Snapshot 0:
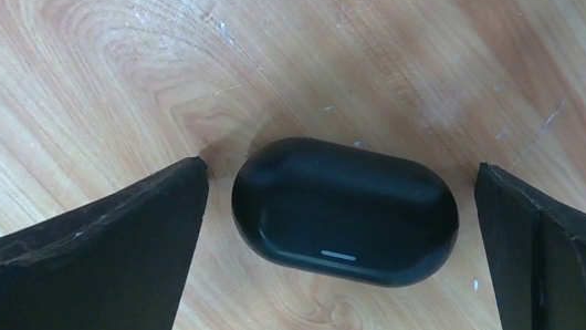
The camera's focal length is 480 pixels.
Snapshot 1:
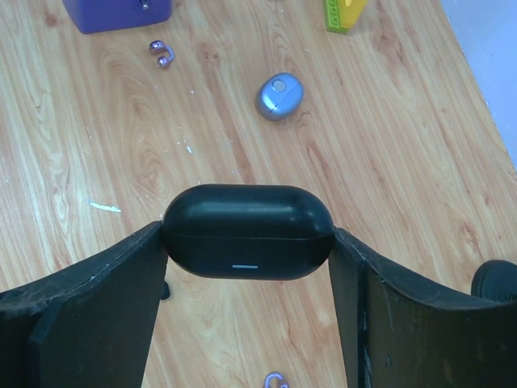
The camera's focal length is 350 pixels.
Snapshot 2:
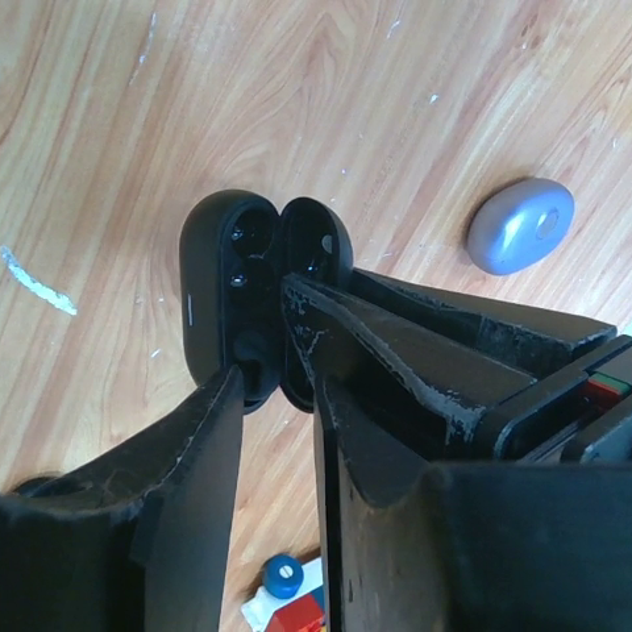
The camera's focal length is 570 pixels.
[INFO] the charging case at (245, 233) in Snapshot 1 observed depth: 4.9 inches
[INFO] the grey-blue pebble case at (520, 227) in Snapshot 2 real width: 2.4 inches
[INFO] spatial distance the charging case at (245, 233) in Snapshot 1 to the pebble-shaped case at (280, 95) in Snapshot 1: 12.1 inches
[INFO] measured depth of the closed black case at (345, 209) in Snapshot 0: 5.1 inches
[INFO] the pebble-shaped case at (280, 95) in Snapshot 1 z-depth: 15.9 inches
